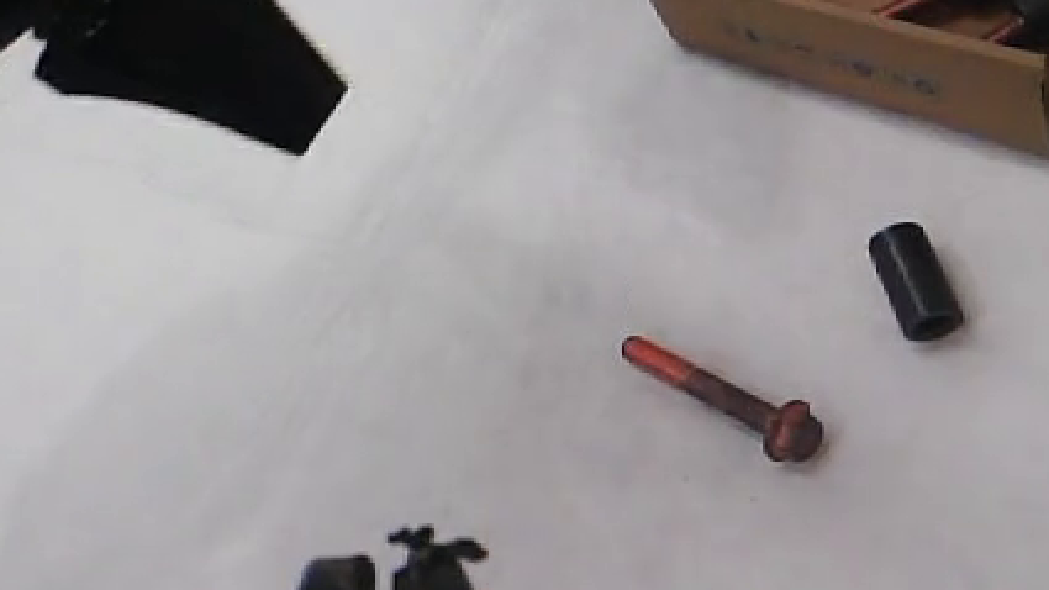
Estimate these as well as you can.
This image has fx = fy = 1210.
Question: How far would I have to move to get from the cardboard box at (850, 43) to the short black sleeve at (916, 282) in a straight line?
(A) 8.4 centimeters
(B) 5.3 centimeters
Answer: A

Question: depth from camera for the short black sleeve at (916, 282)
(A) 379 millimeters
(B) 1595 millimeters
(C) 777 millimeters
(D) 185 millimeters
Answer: A

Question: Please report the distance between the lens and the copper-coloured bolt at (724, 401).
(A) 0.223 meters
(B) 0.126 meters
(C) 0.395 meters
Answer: C

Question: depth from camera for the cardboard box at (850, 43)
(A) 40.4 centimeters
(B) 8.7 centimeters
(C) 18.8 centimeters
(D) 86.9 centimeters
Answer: A

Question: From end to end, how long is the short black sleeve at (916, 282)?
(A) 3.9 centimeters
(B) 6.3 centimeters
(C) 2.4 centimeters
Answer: A

